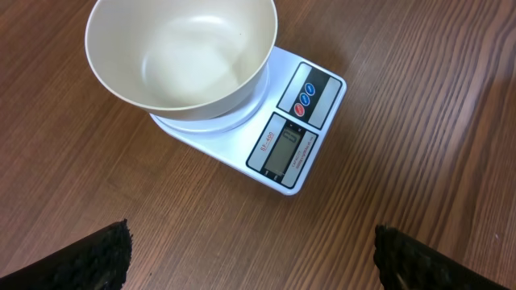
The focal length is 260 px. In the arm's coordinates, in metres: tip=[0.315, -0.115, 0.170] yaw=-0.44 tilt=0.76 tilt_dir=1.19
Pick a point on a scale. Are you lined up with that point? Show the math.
Scale: pixel (264, 138)
Where the gripper would land if it went straight down: (266, 231)
Gap right in the picture: about -0.003 m
Gap up in the picture: about 0.095 m
Picture right, in the arm's axes = (cos(yaw), sin(yaw)) = (cos(-0.44), sin(-0.44)) = (0.905, -0.426)
Picture up, in the arm's axes = (-sin(yaw), cos(yaw)) = (0.426, 0.905)
Move = gap right * picture right + gap up * picture up = -0.003 * (0.905, -0.426) + 0.095 * (0.426, 0.905) = (0.038, 0.087) m
Goal = tip + move = (0.315, -0.115) + (0.038, 0.087) = (0.353, -0.028) m
Distance to move = sqrt(0.038^2 + 0.087^2) = 0.095 m
Lined up (within 0.02 m)? 0.095 >= 0.02, so no
